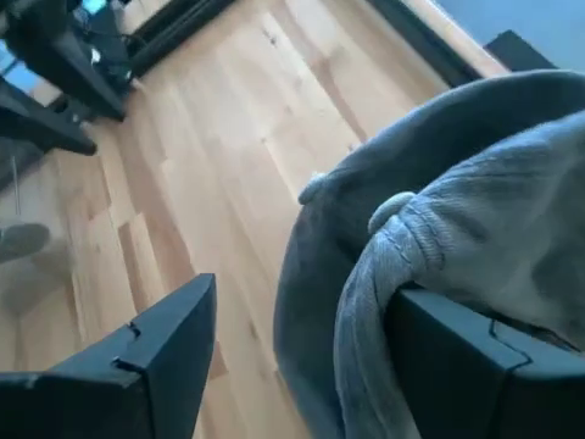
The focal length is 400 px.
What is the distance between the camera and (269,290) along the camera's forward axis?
0.394 m

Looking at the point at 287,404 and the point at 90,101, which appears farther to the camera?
the point at 287,404

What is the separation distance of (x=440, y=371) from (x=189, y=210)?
0.424 meters

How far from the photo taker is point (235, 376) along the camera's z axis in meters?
0.377

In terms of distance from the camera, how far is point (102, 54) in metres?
0.586

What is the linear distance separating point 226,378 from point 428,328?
13.43 inches

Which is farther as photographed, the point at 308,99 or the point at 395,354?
the point at 308,99

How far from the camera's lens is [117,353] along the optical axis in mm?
61

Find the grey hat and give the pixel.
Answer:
[404, 238]

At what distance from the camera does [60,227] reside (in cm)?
55.6

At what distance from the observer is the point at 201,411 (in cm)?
37.9

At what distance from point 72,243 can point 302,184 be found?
1.140 feet

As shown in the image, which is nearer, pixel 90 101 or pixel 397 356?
pixel 397 356

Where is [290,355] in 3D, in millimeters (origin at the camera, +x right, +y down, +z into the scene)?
(-1, 60, 175)

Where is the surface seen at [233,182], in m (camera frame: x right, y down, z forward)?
(-0.070, -0.043, 0.459)

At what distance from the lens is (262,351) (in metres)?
0.375

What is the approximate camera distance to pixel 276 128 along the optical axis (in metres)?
0.461

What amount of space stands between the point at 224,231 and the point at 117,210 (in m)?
0.183
